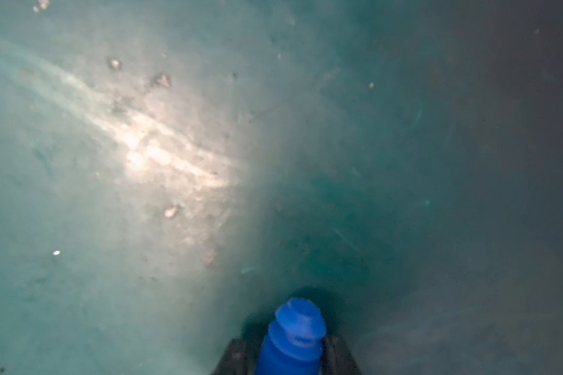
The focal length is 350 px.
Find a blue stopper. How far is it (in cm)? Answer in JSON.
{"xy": [288, 366], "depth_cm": 8.4}
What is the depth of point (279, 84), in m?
0.08
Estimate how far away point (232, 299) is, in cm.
9.5
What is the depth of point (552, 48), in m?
0.08
